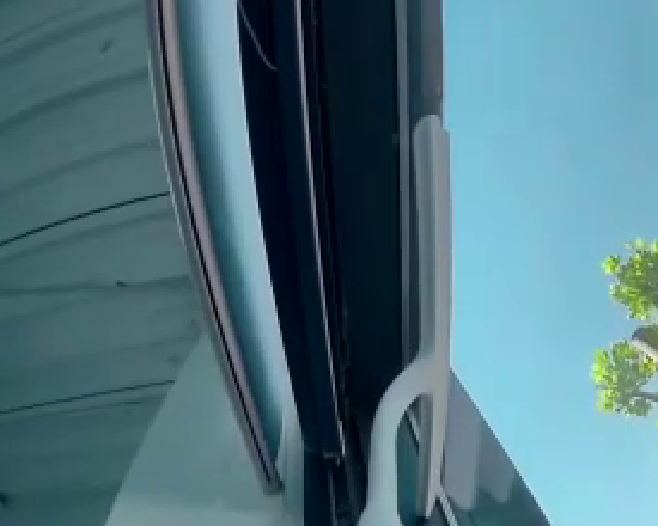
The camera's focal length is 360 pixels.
(1) Next: the squeegee at (386, 505) or the spot at (154, 273), which is closer to the camera?
A. the squeegee at (386, 505)
B. the spot at (154, 273)
Solution: A. the squeegee at (386, 505)
(2) What is the depth value of the spot at (123, 319)?
A. 4.3 ft
B. 2.4 ft
Solution: A. 4.3 ft
(3) I'm trying to tell which is farther from the camera, the spot at (149, 357) or the spot at (340, 503).
A. the spot at (340, 503)
B. the spot at (149, 357)
Solution: B. the spot at (149, 357)
